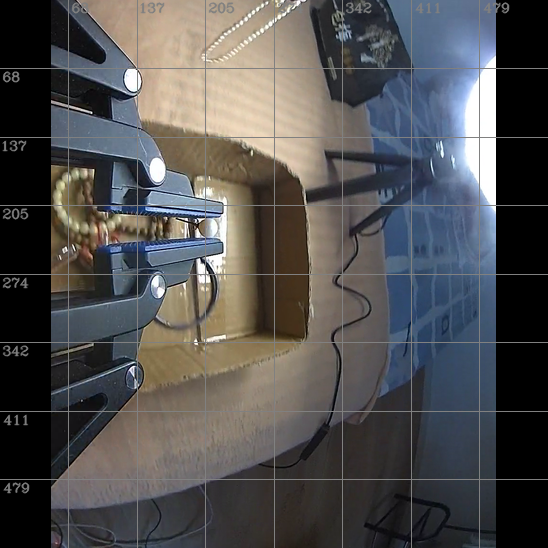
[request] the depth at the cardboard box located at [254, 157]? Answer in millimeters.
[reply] around 242 millimetres
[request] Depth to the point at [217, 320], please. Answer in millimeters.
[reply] around 271 millimetres
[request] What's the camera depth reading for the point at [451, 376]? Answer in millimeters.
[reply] around 1325 millimetres
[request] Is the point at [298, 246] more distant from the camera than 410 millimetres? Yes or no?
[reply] no
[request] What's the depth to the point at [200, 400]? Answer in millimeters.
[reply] around 263 millimetres
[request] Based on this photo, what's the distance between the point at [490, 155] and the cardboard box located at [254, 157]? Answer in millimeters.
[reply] around 235 millimetres
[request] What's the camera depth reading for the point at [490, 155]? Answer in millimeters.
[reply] around 214 millimetres
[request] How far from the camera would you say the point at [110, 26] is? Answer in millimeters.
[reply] around 185 millimetres
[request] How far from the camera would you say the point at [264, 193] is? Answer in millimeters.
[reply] around 301 millimetres
